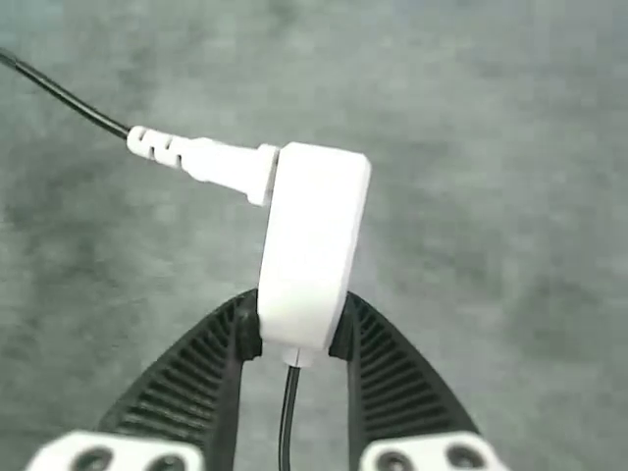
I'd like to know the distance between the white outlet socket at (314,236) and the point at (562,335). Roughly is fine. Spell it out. fourteen centimetres
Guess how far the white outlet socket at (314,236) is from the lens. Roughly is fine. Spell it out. twelve centimetres
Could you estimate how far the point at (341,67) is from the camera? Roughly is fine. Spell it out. nineteen centimetres
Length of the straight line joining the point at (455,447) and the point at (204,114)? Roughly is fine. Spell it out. seventeen centimetres
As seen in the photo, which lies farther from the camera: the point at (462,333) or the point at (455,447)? the point at (462,333)
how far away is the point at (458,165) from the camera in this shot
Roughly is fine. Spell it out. nineteen centimetres
